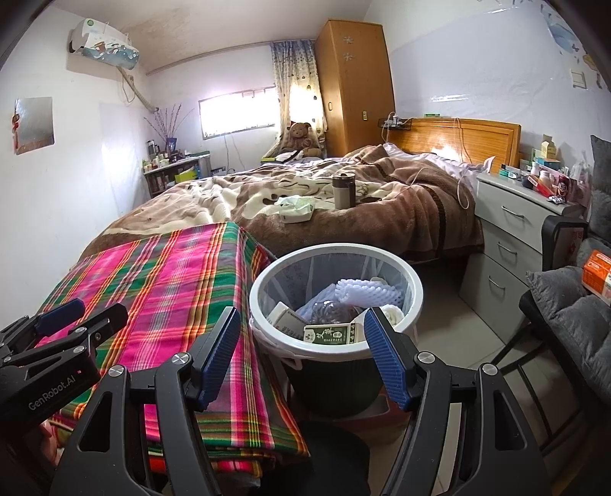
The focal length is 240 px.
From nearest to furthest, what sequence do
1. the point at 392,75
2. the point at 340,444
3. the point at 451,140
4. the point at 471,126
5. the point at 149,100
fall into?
the point at 340,444 → the point at 471,126 → the point at 451,140 → the point at 392,75 → the point at 149,100

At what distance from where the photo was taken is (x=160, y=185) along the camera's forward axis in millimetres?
2281

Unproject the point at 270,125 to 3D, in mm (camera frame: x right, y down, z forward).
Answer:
(-359, -1544, 2539)

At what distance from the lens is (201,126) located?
239.2 cm

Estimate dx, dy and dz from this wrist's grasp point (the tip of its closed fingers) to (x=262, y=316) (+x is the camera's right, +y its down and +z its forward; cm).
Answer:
(-4.7, 4.1, 15.0)

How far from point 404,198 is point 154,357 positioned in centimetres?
83.3

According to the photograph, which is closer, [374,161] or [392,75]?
[374,161]

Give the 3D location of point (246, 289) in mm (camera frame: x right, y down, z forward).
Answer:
(-90, 61, 386)

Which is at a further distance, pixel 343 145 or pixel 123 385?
pixel 343 145

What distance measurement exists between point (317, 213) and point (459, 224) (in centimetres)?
54.6

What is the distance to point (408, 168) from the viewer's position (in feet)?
3.315

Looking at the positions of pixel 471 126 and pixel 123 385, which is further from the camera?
pixel 471 126

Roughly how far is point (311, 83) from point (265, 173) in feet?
5.250

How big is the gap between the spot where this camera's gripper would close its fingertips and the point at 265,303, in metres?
0.224

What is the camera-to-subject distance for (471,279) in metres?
0.813

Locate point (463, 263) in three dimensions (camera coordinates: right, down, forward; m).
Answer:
(0.757, 0.045, 0.900)

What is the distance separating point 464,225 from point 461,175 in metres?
0.226

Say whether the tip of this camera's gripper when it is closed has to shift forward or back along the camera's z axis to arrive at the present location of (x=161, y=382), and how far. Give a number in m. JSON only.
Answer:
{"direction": "back", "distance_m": 0.066}

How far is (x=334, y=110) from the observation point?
2.075m

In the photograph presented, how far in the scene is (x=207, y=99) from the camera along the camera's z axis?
2.248 metres

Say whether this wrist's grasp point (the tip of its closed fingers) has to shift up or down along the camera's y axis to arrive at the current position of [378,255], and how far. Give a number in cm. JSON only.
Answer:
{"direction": "up", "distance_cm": 3.3}

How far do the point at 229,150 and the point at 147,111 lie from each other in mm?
1260

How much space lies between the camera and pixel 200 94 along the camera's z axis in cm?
219.7

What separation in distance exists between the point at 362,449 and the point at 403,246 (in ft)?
2.117

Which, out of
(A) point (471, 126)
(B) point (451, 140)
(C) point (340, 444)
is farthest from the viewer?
(B) point (451, 140)

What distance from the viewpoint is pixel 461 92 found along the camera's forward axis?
3.221 ft

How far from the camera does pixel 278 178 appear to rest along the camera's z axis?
1.046 meters
